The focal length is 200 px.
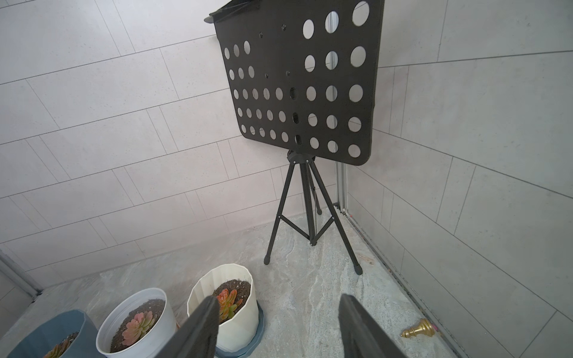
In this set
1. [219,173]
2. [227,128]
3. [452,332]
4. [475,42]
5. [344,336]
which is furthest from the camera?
[219,173]

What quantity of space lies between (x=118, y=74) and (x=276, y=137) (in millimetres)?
458

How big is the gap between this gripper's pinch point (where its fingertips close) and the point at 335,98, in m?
0.32

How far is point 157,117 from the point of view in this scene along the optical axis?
1.949 feet

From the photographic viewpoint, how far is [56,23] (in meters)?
0.48

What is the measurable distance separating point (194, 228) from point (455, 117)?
791mm

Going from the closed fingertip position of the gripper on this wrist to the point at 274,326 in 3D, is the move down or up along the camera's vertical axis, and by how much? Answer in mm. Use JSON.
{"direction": "down", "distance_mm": 241}

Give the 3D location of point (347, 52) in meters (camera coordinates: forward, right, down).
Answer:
(0.285, 0.099, -0.182)

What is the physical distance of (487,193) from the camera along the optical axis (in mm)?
302

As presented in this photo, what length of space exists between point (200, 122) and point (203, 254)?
16.31 inches

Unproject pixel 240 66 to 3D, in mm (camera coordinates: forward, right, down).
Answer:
(478, -88, -274)

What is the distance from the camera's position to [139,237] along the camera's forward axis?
743mm

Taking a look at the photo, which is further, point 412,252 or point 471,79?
point 412,252

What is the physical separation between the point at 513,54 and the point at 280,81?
324mm

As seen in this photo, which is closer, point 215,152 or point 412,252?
point 412,252

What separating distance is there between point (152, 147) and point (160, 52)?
0.817ft

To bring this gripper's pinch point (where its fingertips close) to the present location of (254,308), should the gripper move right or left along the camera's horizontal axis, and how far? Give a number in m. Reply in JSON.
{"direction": "left", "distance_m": 0.052}

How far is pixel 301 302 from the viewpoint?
49.3cm

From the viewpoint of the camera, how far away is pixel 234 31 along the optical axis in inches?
17.41

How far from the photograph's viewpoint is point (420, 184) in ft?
1.39

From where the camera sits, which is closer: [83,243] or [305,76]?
[305,76]

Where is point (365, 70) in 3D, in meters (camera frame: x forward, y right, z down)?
(0.279, 0.122, -0.154)

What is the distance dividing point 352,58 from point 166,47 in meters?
0.50

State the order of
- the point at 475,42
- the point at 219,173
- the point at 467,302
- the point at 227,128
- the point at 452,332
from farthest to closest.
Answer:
the point at 219,173 > the point at 227,128 > the point at 452,332 > the point at 467,302 > the point at 475,42

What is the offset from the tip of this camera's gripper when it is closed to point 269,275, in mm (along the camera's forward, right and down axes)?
(482, -27, 178)

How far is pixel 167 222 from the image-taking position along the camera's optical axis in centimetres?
73.6

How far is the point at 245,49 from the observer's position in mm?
443
